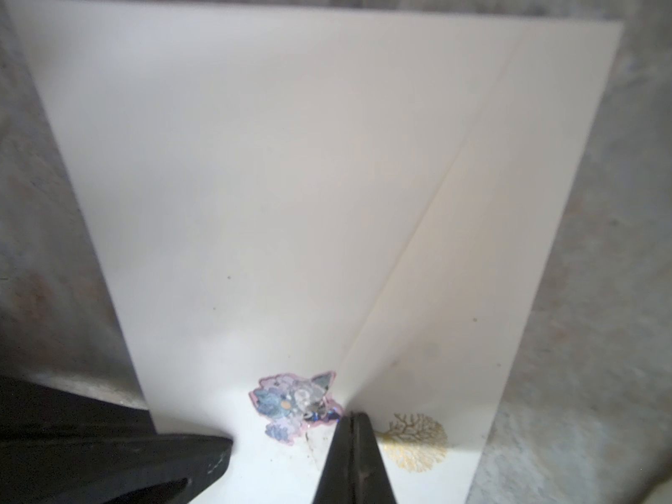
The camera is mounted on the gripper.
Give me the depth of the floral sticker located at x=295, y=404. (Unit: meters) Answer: 0.094 meters
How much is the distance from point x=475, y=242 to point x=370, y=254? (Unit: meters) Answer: 0.025 meters
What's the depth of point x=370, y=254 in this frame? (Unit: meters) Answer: 0.073 meters
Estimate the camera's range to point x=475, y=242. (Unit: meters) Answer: 0.066 meters
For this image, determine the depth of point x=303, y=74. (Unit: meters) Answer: 0.063 meters
